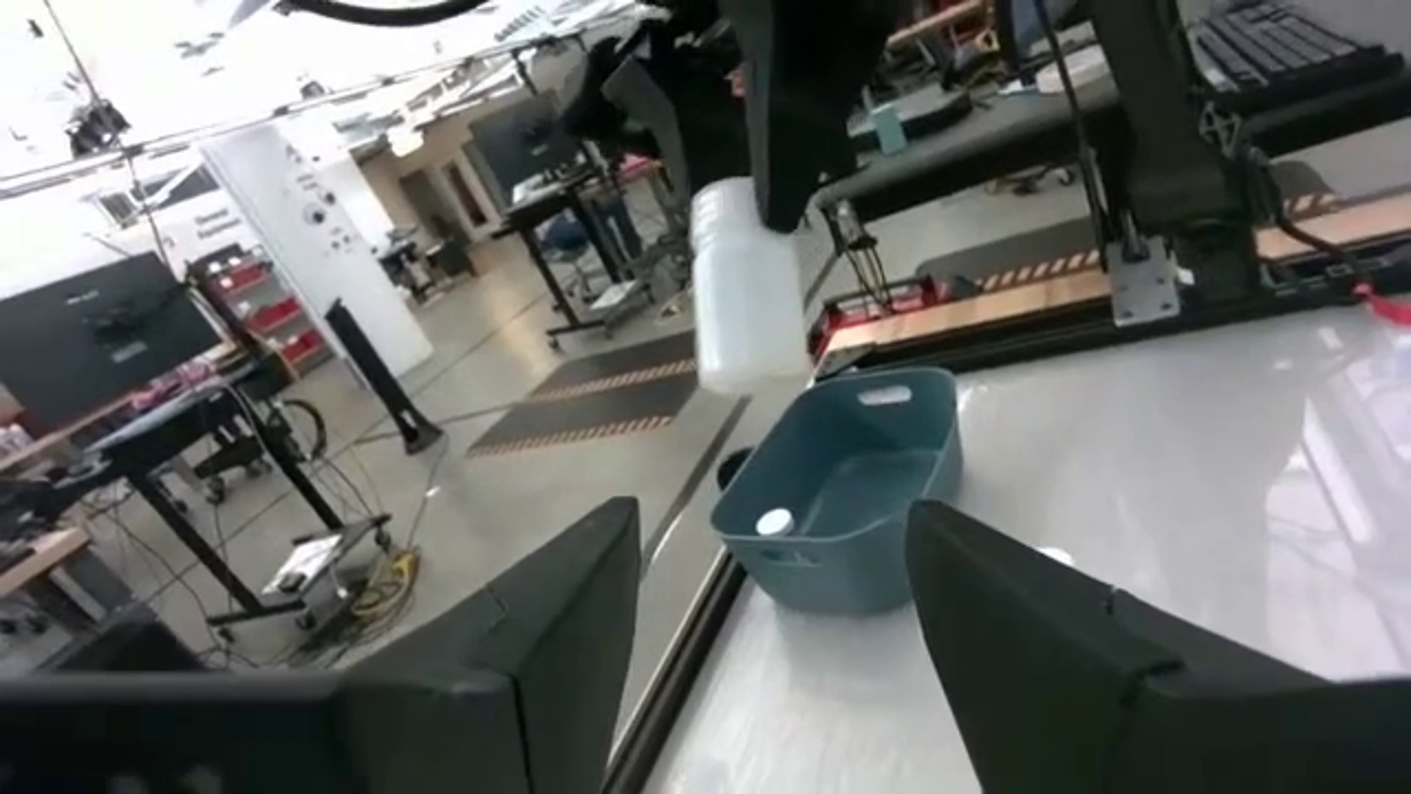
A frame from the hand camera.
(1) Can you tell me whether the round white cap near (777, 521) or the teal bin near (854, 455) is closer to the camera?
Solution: That's the round white cap.
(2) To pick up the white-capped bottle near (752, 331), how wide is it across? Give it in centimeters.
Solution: Approximately 3.1cm.
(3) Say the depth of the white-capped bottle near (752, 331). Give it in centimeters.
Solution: 20.7cm, roughly.
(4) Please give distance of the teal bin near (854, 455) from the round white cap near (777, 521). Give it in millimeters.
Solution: About 152mm, straight-line.
